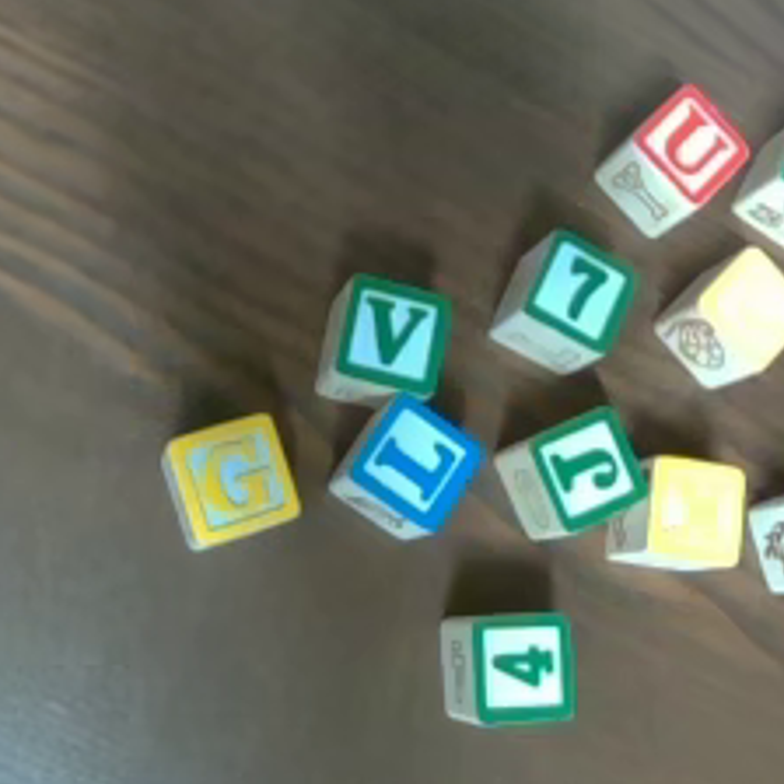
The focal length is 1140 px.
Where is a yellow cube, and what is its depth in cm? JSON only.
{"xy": [225, 463], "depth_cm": 31.0}
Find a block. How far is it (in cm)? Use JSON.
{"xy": [740, 316], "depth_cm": 35.0}
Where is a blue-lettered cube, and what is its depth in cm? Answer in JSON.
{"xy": [404, 477], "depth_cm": 32.2}
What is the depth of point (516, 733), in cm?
35.5
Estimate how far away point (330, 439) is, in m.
0.350
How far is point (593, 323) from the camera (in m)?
0.339
